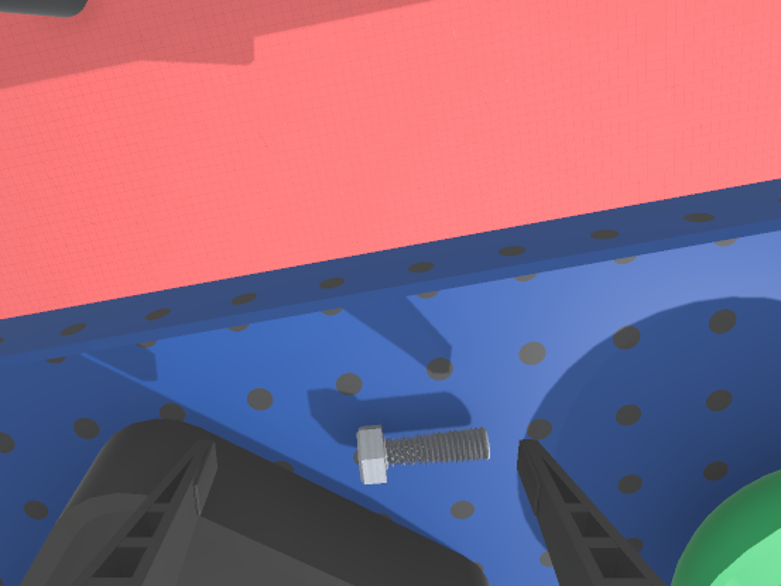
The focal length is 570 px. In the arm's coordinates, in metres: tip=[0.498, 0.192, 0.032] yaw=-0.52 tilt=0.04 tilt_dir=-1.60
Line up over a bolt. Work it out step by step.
Bolt: pixel (415, 449)
Going straight down, the gripper lands at: (365, 411)
Error right in the picture: about 0.012 m
Error up in the picture: about -0.005 m
Picture right, in the arm's axes = (cos(yaw), sin(yaw)) = (cos(-0.52), sin(-0.52)) = (0.868, -0.497)
Picture up, in the arm's axes = (-sin(yaw), cos(yaw)) = (0.497, 0.868)
Move = error right * picture right + error up * picture up = 0.012 * (0.868, -0.497) + (-0.005) * (0.497, 0.868) = (0.008, -0.010) m
Target = tip + move = (0.498, 0.192) + (0.008, -0.010) = (0.506, 0.182) m
Length of the move = sqrt(0.008^2 + (-0.010)^2) = 0.013 m
Lined up to begin with (within 0.02 m)? 0.013 < 0.02, so yes
